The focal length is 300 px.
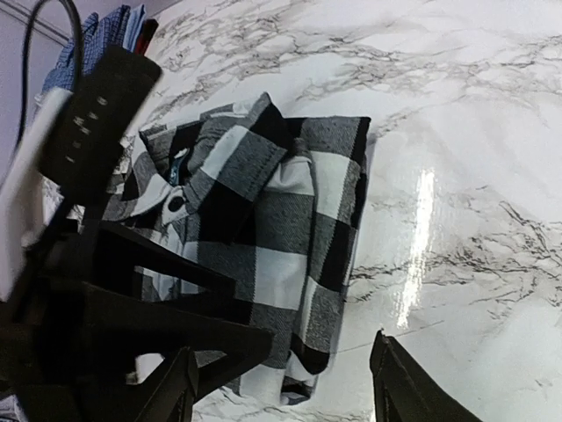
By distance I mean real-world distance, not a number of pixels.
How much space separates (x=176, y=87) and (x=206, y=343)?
0.326m

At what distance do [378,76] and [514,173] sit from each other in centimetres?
12.4

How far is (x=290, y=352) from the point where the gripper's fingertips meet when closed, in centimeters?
7.9

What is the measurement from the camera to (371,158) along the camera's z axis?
0.659ft

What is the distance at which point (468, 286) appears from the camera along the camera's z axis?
0.150 meters

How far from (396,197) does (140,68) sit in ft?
0.538

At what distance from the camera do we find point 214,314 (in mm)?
165

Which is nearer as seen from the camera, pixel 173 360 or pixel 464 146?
pixel 173 360

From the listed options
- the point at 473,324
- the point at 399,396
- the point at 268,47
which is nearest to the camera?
the point at 399,396

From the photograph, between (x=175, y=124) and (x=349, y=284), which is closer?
(x=349, y=284)

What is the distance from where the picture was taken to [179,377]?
7.9 centimetres

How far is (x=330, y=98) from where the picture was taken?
0.751ft

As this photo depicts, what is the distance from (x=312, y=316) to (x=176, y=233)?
10.6 centimetres

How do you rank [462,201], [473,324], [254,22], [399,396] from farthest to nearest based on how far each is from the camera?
1. [254,22]
2. [462,201]
3. [473,324]
4. [399,396]

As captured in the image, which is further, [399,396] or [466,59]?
[466,59]

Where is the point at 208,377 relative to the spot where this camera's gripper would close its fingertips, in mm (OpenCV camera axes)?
(-28, 18, 17)

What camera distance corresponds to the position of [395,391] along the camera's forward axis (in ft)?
0.246

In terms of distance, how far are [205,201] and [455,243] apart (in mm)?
160

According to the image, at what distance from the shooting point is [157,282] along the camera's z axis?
197 millimetres

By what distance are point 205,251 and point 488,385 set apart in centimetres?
19.9

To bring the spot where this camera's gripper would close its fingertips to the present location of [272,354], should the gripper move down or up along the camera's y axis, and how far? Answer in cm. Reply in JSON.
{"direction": "down", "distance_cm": 3.1}

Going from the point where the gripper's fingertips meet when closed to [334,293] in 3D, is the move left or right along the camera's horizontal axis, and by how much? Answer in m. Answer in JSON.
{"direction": "right", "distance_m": 0.035}

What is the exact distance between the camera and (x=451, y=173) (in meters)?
0.170

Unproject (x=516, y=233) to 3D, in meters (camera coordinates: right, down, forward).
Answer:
(0.146, 0.015, 0.141)

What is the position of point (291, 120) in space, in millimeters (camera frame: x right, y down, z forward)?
(13, -65, 217)

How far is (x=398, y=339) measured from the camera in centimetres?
16.3

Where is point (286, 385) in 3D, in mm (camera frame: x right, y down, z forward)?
(8, 109, 165)
